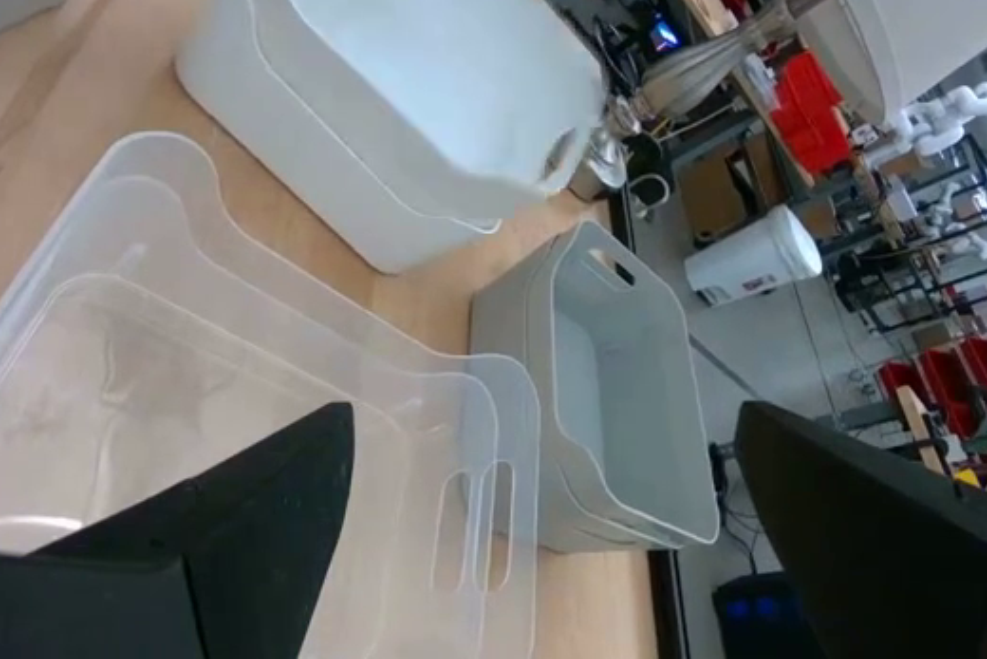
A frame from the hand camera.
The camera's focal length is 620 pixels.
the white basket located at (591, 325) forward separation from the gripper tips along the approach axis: 0.38 meters
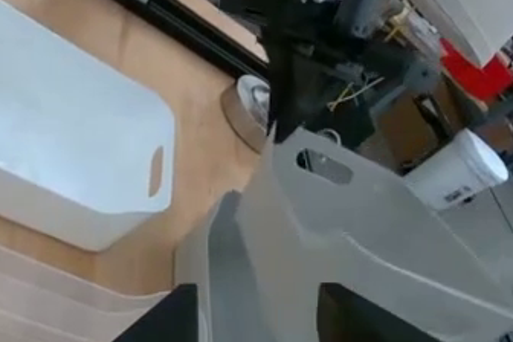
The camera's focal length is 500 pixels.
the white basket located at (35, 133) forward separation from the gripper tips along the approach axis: 0.33 meters
